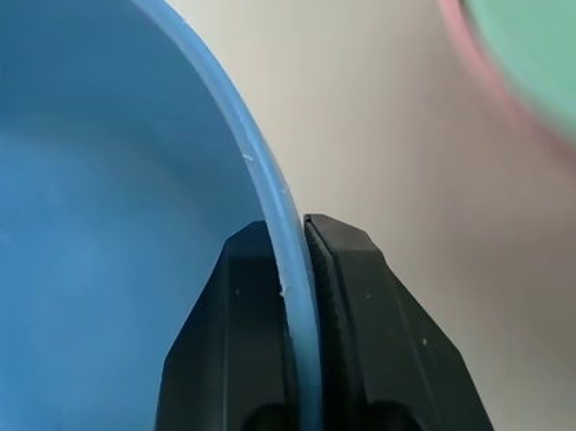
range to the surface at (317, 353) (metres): 0.066
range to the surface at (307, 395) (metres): 0.065
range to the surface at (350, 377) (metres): 0.061
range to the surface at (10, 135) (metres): 0.130
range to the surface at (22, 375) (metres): 0.133
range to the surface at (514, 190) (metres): 0.137
